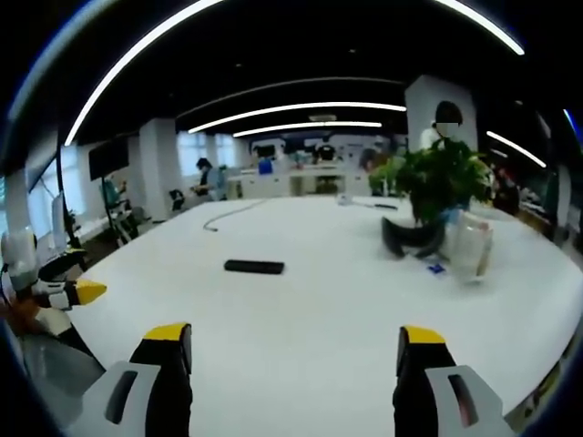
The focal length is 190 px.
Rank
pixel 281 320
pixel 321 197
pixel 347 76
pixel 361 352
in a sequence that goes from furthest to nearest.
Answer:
pixel 347 76 > pixel 321 197 > pixel 281 320 > pixel 361 352

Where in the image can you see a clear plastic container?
(469,244)

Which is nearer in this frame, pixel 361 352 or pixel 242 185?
pixel 361 352

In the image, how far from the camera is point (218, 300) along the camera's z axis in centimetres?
34.4

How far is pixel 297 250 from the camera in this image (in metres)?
0.52

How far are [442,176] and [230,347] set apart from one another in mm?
567

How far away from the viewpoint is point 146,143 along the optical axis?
2.74 m

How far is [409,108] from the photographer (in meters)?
2.43

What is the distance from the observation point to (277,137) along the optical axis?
14.115 ft

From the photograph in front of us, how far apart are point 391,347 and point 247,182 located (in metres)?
2.85

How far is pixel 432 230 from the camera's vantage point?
0.40 metres

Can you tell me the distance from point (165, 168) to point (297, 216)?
3.68 metres

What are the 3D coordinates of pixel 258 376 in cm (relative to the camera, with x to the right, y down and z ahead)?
(-4.5, 18.5, 19.7)

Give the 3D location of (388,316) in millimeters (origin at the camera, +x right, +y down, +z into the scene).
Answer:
(158, 137, 271)

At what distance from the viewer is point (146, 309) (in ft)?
0.99

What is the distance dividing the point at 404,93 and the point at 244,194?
11.506ft

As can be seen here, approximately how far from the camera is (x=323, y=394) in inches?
6.59

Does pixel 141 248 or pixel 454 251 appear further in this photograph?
pixel 141 248
